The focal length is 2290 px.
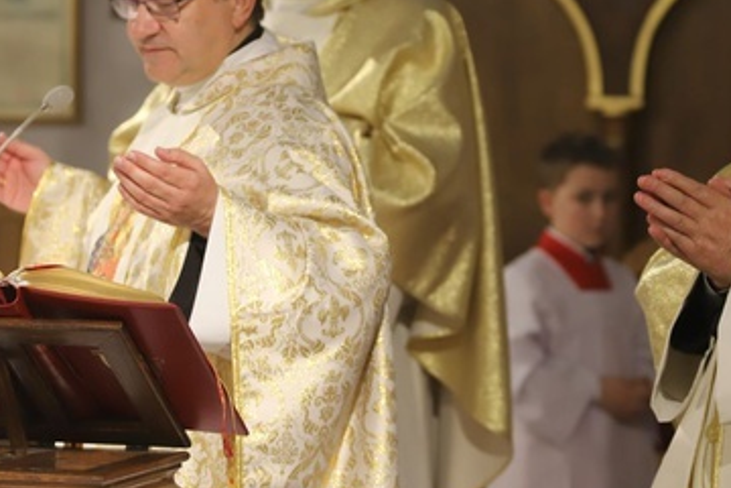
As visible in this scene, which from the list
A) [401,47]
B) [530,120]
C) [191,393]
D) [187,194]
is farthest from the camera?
[530,120]

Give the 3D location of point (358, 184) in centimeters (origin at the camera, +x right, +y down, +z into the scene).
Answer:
(-1, -10, 388)

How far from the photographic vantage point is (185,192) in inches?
135

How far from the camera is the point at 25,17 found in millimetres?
9569

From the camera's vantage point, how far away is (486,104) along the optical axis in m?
9.17

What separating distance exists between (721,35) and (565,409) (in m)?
2.69

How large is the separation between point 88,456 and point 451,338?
224 cm

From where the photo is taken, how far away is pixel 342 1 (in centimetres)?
507

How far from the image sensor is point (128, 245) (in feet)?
12.8

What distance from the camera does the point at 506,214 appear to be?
9345 millimetres

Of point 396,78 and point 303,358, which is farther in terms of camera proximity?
point 396,78

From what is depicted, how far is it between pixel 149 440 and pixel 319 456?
0.83m

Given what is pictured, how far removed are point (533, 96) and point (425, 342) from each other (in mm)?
4329

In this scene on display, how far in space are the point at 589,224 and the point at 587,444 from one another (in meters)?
0.68

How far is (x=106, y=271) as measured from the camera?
12.8ft

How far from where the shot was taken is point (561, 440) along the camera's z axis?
22.9 feet

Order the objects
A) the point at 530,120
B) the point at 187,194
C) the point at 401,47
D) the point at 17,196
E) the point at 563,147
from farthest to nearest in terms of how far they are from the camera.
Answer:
the point at 530,120
the point at 563,147
the point at 401,47
the point at 17,196
the point at 187,194

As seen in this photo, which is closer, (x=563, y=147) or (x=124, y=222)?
(x=124, y=222)

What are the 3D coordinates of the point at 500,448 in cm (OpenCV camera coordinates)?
(30, 45, 509)

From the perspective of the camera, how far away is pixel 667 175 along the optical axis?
3.64m

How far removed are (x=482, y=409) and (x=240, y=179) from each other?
4.79 feet

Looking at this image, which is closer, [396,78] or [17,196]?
[17,196]

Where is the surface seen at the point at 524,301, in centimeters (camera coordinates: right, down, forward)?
(49, 18, 703)
